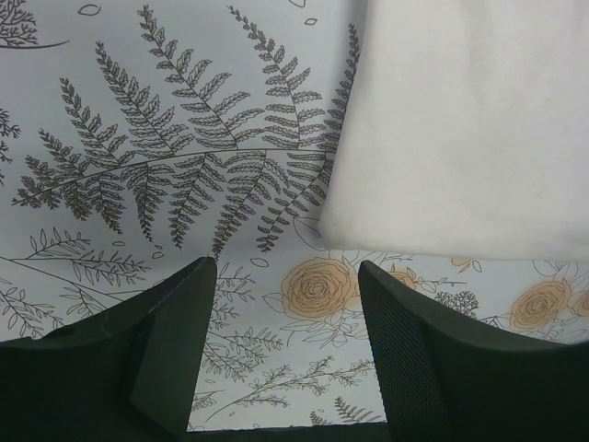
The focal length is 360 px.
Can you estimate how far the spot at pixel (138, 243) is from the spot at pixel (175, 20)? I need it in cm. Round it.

9

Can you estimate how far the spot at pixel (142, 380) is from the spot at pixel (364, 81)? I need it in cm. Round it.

12

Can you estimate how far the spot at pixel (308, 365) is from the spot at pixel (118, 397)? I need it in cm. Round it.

16

